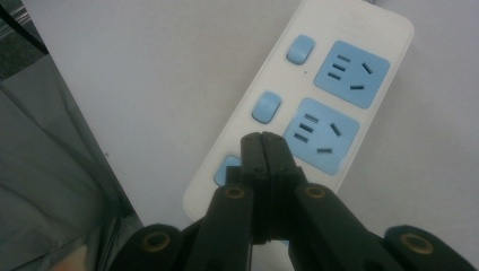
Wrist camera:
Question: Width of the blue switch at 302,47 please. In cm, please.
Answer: 1.2

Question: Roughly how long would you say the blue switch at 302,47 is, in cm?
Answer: 1.9

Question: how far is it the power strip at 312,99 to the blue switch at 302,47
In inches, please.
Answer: 1.3

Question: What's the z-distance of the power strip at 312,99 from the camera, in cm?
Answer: 13.9

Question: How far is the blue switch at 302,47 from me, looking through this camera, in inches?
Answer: 5.7

